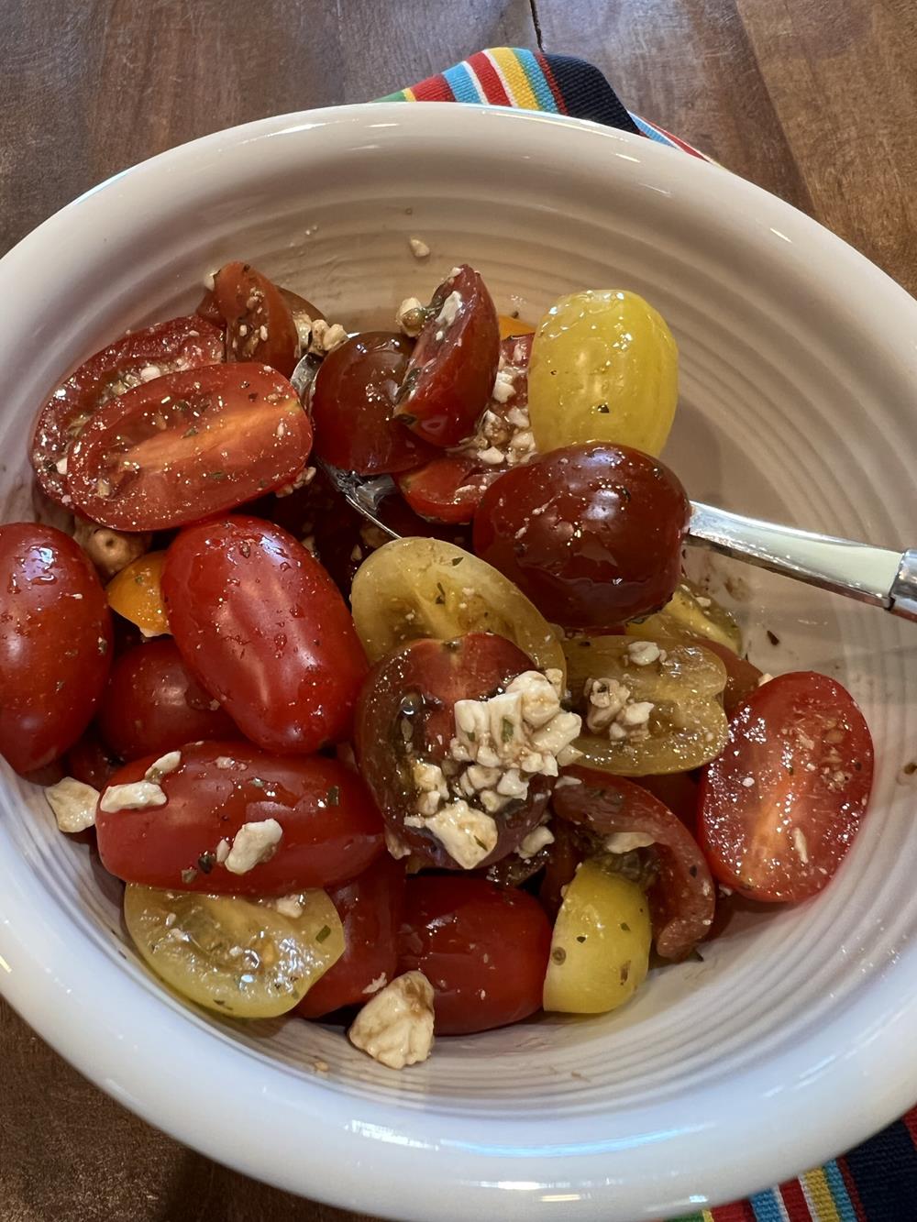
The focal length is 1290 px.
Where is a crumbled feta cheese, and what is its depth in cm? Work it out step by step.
Position in the image: (396, 1023)
Opposite edges: (376, 1060), (424, 974)
Size in pixels = √((424 - 376)² + (1060 - 974)²) = 98 px
Actual size ≈ 1.2 cm
Distance from the camera = focal length · actual size / size in pixels = 1290 · 1.2 / 98 = 15.8 cm
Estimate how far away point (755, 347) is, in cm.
19.8
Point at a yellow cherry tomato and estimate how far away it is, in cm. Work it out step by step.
Position in the image: (235, 947)
Opposite edges: (127, 930), (336, 962)
Size in pixels = √((336 - 127)² + (962 - 930)²) = 211 px
Actual size ≈ 2.6 cm
Distance from the camera = focal length · actual size / size in pixels = 1290 · 2.6 / 211 = 15.9 cm
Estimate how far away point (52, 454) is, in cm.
17.9
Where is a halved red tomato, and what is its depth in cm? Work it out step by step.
Position in the image: (233, 803)
Opposite edges: (95, 828), (380, 820)
Size in pixels = √((380 - 95)² + (828 - 820)²) = 285 px
Actual size ≈ 3.5 cm
Distance from the camera = focal length · actual size / size in pixels = 1290 · 3.5 / 285 = 15.8 cm
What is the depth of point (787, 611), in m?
0.200
